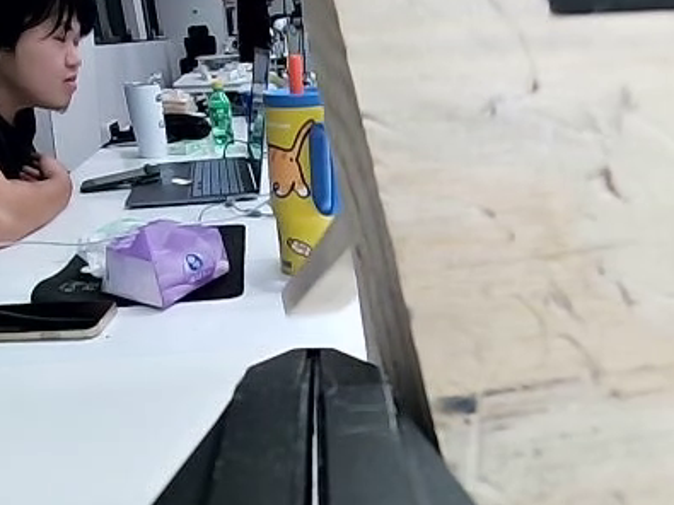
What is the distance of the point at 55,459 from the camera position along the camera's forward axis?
347 mm

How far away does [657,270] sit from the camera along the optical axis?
0.083 m

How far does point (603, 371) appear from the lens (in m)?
0.076

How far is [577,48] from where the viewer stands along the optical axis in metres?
0.100

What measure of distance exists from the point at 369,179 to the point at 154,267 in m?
0.503

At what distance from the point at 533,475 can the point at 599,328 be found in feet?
0.080

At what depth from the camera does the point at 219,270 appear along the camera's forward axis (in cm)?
62.5

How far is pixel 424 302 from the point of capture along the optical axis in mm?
79

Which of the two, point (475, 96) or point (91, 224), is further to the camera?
point (91, 224)

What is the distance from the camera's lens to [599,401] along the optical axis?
7.5cm

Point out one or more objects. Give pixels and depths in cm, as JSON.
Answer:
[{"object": "yellow bottle", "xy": [301, 181], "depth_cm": 60.0}]

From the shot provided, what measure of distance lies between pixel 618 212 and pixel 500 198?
1.9 centimetres

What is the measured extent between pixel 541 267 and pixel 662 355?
0.021m

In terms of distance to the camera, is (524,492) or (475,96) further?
(475,96)

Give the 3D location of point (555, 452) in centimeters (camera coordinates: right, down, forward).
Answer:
(3.1, 2.8, 7.1)

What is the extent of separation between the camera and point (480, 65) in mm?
98

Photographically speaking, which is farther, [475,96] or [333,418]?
[475,96]

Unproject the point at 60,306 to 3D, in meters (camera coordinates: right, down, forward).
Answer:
(-0.304, 0.059, 0.550)
